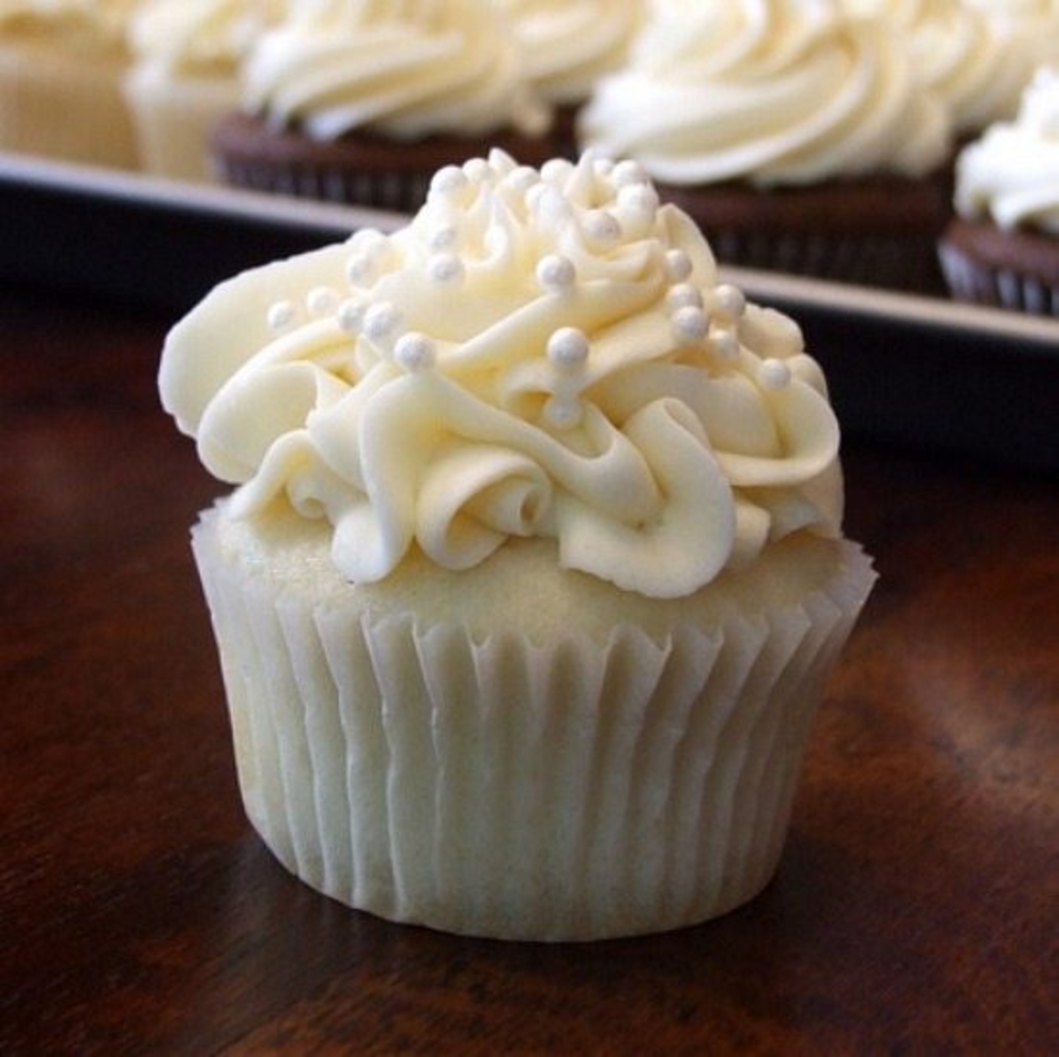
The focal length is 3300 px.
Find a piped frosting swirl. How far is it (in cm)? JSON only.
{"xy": [515, 384], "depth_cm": 32.0}
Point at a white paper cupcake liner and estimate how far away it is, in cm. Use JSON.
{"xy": [522, 757], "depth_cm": 32.5}
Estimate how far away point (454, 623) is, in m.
0.318
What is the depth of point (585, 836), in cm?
32.9
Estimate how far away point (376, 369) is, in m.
0.324
